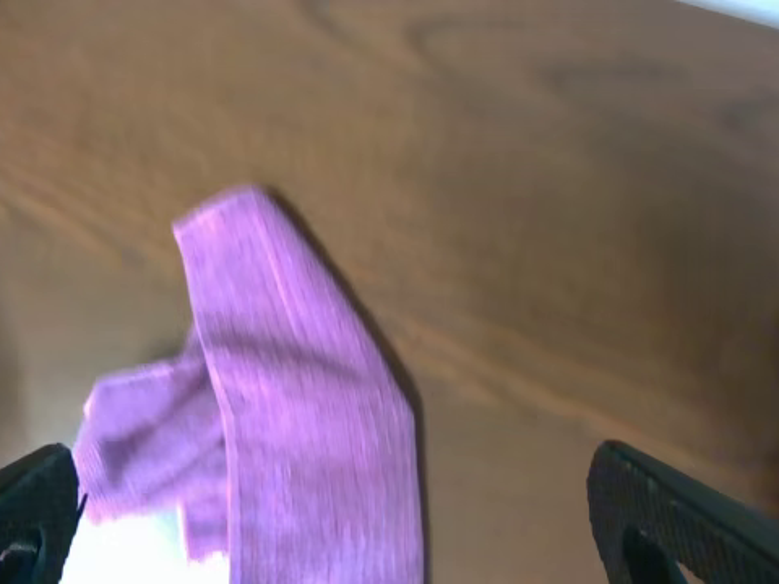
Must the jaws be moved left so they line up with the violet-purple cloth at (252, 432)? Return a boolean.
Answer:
True
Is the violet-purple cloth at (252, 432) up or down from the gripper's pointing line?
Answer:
Down
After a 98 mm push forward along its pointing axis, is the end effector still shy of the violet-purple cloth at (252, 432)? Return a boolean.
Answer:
True
